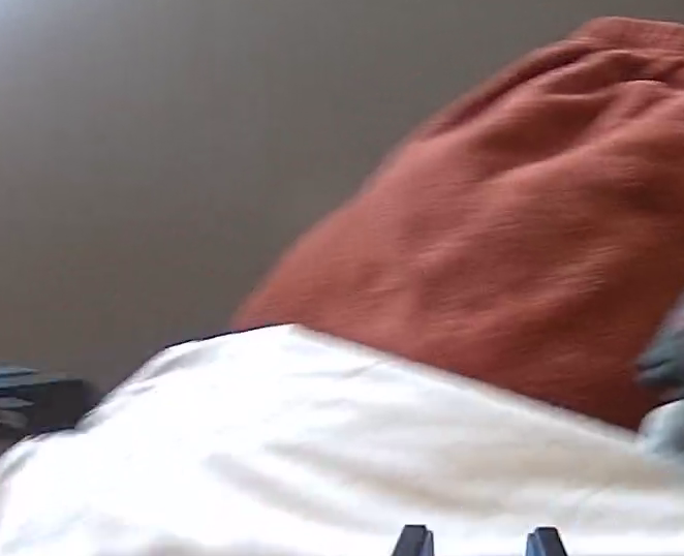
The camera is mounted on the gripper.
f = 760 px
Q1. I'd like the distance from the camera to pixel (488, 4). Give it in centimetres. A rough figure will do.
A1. About 130 centimetres.

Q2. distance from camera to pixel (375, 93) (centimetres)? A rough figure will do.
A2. About 125 centimetres.

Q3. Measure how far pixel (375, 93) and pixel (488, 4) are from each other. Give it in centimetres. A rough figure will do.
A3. About 27 centimetres.

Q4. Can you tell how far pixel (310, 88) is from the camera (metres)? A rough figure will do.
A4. About 1.20 metres.

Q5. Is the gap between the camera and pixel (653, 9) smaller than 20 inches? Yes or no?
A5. No.

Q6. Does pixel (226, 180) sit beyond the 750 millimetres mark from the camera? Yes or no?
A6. Yes.

